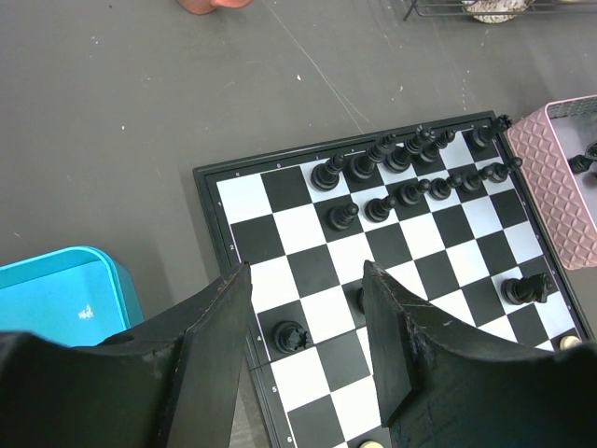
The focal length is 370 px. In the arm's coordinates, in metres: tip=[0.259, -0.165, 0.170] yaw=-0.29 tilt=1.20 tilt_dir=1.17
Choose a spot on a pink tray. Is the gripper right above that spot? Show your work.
Pink tray: pixel (537, 140)
Going straight down, the gripper lands at: (258, 303)
Offset right in the picture ≈ 0.284 m
Offset up in the picture ≈ 0.172 m
Picture right, in the arm's axes = (cos(yaw), sin(yaw)) = (cos(-0.29), sin(-0.29)) = (0.958, -0.286)
Picture up, in the arm's axes = (-sin(yaw), cos(yaw)) = (0.286, 0.958)
Move = offset right × picture right + offset up × picture up = 0.284 × (0.958, -0.286) + 0.172 × (0.286, 0.958) = (0.321, 0.084) m
Goal = tip + move = (0.259, -0.165) + (0.321, 0.084) = (0.580, -0.081) m
Distance to move = √(0.321² + 0.084²) = 0.332 m
Lined up (within 0.02 m)? 0.332 ≥ 0.02, so no
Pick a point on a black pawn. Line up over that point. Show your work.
Black pawn: pixel (378, 209)
Going straight down, the gripper lands at: (258, 303)
Offset right in the picture ≈ 0.095 m
Offset up in the picture ≈ 0.078 m
Picture right, in the arm's axes = (cos(yaw), sin(yaw)) = (cos(-0.29), sin(-0.29)) = (0.958, -0.286)
Picture up, in the arm's axes = (-sin(yaw), cos(yaw)) = (0.286, 0.958)
Move = offset right × picture right + offset up × picture up = 0.095 × (0.958, -0.286) + 0.078 × (0.286, 0.958) = (0.113, 0.048) m
Goal = tip + move = (0.259, -0.165) + (0.113, 0.048) = (0.372, -0.117) m
Distance to move = √(0.113² + 0.048²) = 0.123 m
Lined up before the move (within 0.02 m)? 0.123 ≥ 0.02, so no
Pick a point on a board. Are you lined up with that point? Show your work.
Board: pixel (451, 249)
Going straight down, the gripper lands at: (258, 303)
Offset right in the picture ≈ 0.171 m
Offset up in the picture ≈ 0.052 m
Picture right, in the arm's axes = (cos(yaw), sin(yaw)) = (cos(-0.29), sin(-0.29)) = (0.958, -0.286)
Picture up, in the arm's axes = (-sin(yaw), cos(yaw)) = (0.286, 0.958)
Move = offset right × picture right + offset up × picture up = 0.171 × (0.958, -0.286) + 0.052 × (0.286, 0.958) = (0.179, 0.001) m
Goal = tip + move = (0.259, -0.165) + (0.179, 0.001) = (0.438, -0.164) m
Distance to move = √(0.179² + 0.001²) = 0.179 m
Lined up (within 0.02 m)? 0.179 ≥ 0.02, so no
